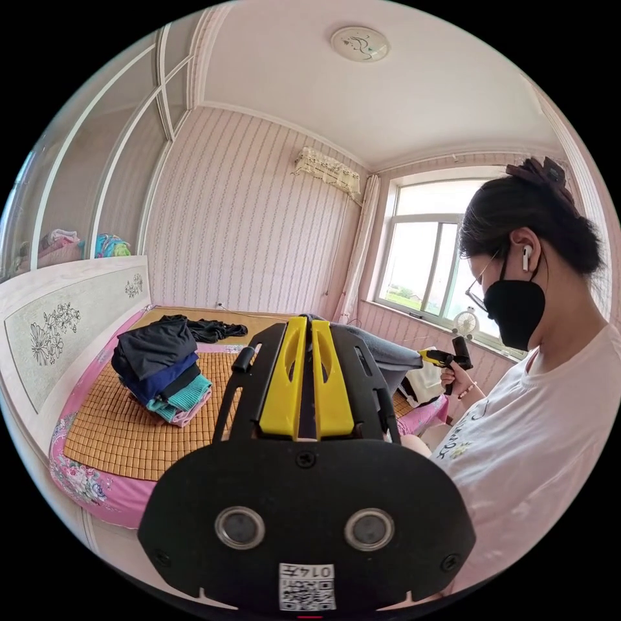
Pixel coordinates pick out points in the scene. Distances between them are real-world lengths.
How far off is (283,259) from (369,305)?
1326 millimetres

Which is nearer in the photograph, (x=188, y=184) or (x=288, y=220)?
(x=188, y=184)

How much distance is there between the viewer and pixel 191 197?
139.9 centimetres

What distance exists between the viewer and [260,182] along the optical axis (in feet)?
5.617

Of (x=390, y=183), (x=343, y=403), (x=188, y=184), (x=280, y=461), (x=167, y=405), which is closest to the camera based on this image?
(x=280, y=461)

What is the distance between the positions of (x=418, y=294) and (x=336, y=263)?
48.84 inches

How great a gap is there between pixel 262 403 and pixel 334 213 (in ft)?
8.944

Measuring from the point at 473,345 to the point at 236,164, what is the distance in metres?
3.154

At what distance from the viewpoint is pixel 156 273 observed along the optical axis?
144.9cm

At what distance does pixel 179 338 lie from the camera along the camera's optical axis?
1.890 ft

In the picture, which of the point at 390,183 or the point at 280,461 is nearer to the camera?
the point at 280,461

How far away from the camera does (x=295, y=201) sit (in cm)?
200.3

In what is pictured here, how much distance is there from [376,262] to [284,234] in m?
1.340

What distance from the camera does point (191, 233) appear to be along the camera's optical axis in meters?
1.535

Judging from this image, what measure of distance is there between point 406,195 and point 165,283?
3.458 m

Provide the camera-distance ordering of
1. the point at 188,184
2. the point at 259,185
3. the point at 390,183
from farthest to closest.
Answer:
the point at 390,183, the point at 259,185, the point at 188,184

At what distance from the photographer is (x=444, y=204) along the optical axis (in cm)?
175.3

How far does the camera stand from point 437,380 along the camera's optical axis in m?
0.872

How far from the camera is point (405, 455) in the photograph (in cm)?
4.4

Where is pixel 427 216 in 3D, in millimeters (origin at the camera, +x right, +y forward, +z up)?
(1527, 1940, 1353)

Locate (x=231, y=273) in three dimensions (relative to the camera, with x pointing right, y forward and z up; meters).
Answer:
(-0.939, 1.901, 0.486)

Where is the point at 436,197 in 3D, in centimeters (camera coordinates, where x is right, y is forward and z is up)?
(168.8, 183.4, 164.4)

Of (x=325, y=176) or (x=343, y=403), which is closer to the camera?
(x=343, y=403)
